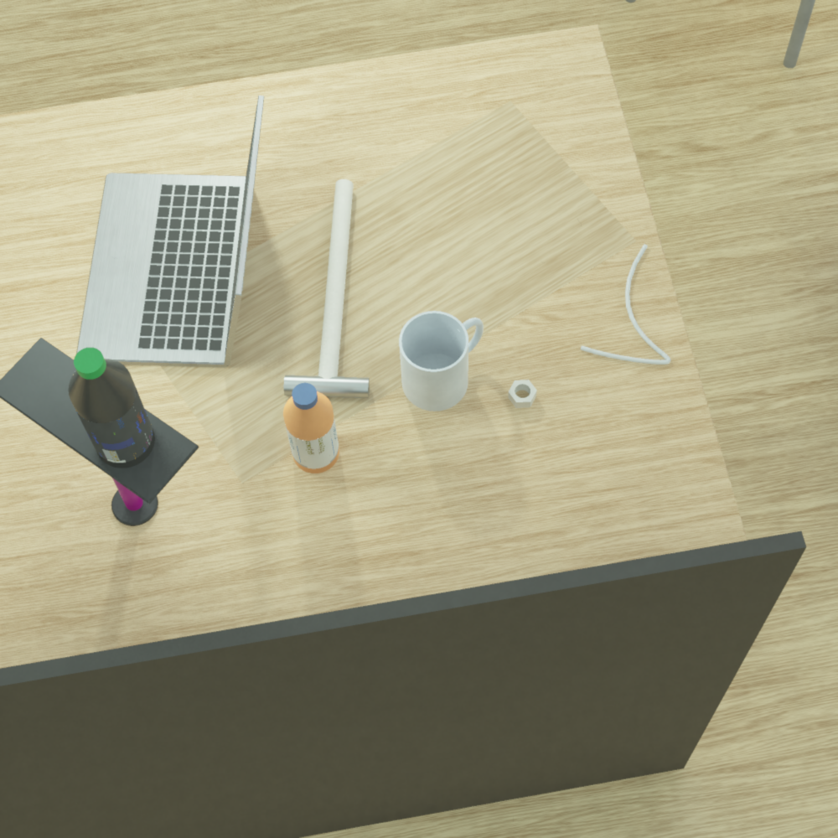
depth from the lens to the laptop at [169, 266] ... 2.09 m
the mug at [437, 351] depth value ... 2.02 m
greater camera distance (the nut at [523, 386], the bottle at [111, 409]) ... the nut
